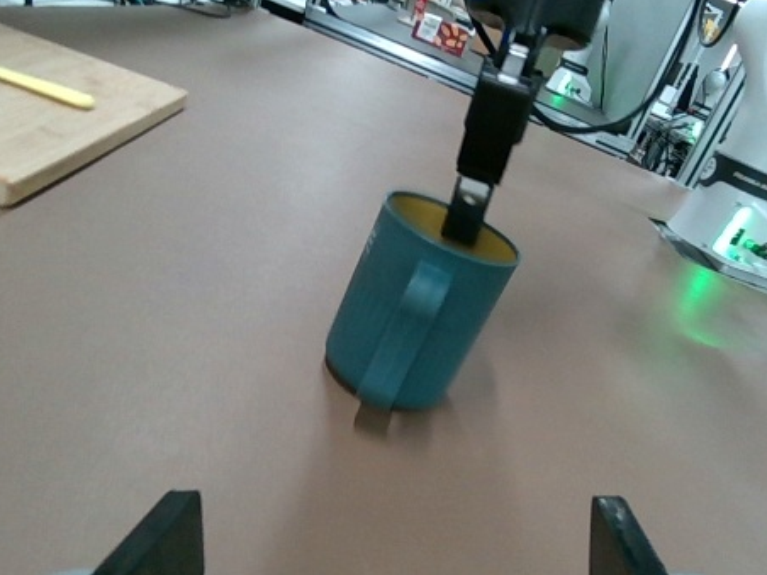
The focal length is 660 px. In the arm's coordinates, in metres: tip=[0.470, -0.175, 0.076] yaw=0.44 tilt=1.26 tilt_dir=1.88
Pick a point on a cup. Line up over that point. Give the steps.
Cup: at (419, 304)
Where the gripper would land: below the picture
Gap right in the picture ≈ 0.009 m
Gap up in the picture ≈ 0.151 m
Picture right, in the arm's axes = (cos(yaw), sin(yaw)) = (cos(0.44), sin(0.44)) = (0.905, 0.426)
Picture up, in the arm's axes = (-sin(yaw), cos(yaw)) = (-0.426, 0.905)
Move = gap right × picture right + gap up × picture up = 0.009 × (0.905, 0.426) + 0.151 × (-0.426, 0.905) = (-0.056, 0.140) m
Target = tip + move = (0.470, -0.175) + (-0.056, 0.140) = (0.414, -0.035) m
Length of the move = √((-0.056)² + 0.140²) = 0.151 m
Lined up already (within 0.02 m)? 0.151 ≥ 0.02, so no
